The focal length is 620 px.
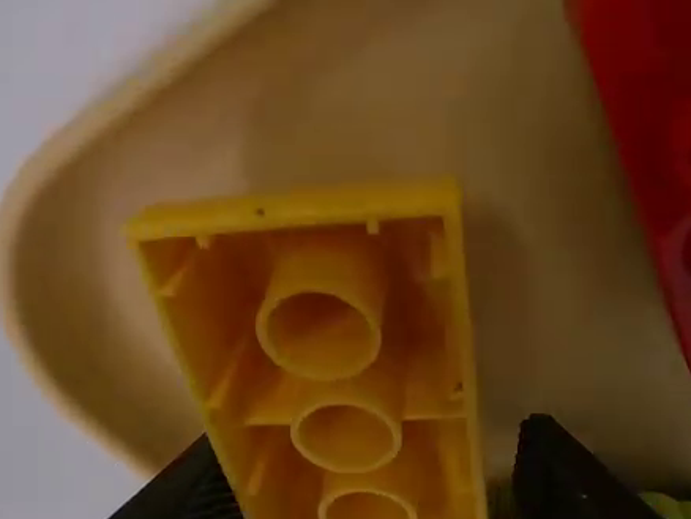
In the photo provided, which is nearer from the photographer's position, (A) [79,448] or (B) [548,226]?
(B) [548,226]

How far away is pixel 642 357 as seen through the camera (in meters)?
0.086

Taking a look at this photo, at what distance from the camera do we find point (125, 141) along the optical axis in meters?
0.077

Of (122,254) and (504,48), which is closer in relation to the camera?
(504,48)

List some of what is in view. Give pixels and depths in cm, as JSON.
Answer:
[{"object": "yellow block", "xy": [382, 398], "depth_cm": 6.9}]

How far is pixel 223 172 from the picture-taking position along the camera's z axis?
7.9 centimetres

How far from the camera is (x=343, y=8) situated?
0.065 metres

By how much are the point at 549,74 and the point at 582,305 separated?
3.3 cm

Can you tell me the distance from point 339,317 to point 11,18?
0.181ft

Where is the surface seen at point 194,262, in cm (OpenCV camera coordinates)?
(-1.6, 0.0, 6.6)

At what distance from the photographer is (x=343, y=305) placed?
0.231 ft

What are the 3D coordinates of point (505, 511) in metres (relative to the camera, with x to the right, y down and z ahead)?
(0.027, 0.043, 0.105)

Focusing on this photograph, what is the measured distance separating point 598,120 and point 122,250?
6.5cm

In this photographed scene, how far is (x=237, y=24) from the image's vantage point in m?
0.060

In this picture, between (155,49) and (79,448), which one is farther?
(79,448)

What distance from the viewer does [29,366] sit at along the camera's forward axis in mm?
88

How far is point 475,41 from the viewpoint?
6.6 centimetres

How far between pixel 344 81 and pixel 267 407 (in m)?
0.039
